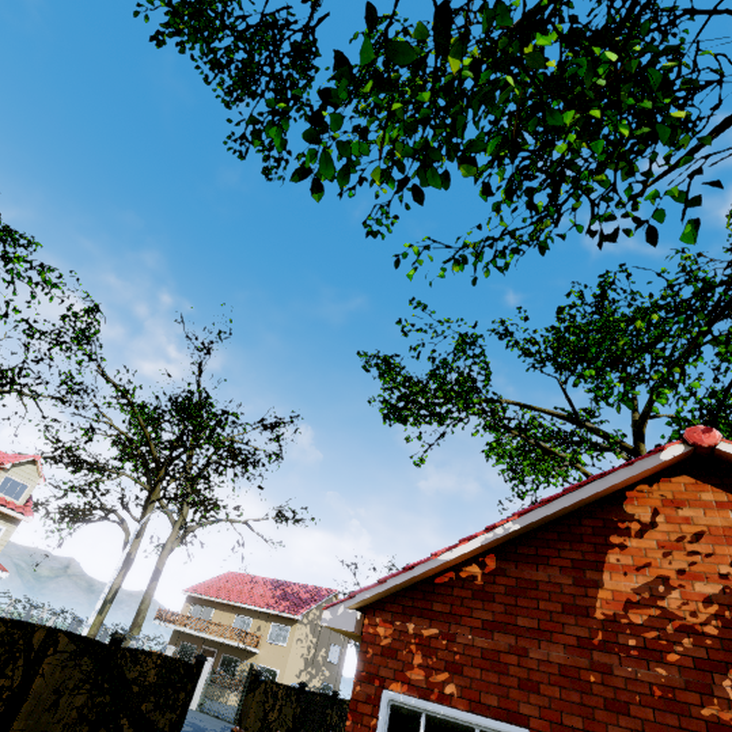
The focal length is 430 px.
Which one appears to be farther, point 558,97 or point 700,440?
point 700,440

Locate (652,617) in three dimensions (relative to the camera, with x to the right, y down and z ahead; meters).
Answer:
(3.73, 3.28, 5.90)

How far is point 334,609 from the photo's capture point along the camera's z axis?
7.20 meters

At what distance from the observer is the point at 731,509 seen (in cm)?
630

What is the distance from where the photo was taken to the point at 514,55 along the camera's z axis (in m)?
4.00

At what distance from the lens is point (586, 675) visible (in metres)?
5.78

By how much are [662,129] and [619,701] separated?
21.6 feet

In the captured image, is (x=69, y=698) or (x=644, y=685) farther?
(x=69, y=698)

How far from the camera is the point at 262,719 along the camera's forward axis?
44.9 ft

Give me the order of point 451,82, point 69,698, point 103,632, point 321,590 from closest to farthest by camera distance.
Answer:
point 451,82 < point 69,698 < point 103,632 < point 321,590

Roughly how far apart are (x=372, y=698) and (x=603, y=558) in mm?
3959

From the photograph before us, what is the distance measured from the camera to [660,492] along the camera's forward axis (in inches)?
266

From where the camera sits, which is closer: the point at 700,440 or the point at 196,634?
the point at 700,440

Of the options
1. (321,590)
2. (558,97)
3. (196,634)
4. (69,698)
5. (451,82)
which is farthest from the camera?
(321,590)

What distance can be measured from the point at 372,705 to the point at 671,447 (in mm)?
5877

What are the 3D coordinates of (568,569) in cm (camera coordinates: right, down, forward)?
(296, 299, 658)

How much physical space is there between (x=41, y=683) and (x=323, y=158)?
37.1ft

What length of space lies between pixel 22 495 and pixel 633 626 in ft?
100

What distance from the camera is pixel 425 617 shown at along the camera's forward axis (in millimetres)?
6893

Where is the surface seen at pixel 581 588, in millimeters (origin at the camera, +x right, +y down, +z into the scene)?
(3055, 3165, 6374)

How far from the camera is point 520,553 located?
22.8ft

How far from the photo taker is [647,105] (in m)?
4.22

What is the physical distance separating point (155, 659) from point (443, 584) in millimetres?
8105
